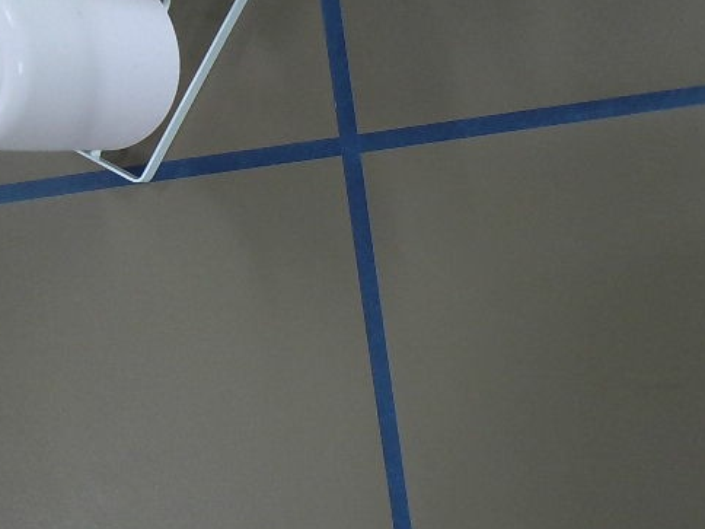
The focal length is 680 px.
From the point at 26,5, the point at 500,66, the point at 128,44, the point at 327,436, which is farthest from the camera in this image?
the point at 327,436

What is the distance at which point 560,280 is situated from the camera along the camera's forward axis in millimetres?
366

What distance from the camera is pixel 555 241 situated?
1.192ft

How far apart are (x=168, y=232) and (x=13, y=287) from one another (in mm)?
91

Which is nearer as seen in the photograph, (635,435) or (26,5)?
(26,5)

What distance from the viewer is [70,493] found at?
385 mm

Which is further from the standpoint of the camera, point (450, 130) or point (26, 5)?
point (450, 130)

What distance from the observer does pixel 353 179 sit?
14.26 inches

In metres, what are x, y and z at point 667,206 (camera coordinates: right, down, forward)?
(0.168, -0.031, 0.360)

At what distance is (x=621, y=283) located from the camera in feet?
1.198

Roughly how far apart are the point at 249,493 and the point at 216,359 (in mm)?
79

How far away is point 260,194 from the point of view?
0.364 metres

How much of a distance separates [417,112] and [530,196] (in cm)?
7.5

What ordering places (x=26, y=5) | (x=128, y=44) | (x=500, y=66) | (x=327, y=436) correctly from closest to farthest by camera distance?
(x=26, y=5) → (x=128, y=44) → (x=500, y=66) → (x=327, y=436)

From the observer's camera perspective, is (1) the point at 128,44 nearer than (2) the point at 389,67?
Yes

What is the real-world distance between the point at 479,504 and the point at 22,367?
0.266 m

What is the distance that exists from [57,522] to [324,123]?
27.1cm

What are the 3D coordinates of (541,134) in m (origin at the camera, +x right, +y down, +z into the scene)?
(0.100, -0.069, 0.357)

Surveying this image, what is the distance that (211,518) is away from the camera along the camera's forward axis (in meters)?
0.385

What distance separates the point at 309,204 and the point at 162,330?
107 mm

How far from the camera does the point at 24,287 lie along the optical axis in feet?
1.220

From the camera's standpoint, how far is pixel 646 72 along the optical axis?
1.157 feet

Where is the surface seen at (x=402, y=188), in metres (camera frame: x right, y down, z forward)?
(0.027, -0.041, 0.362)
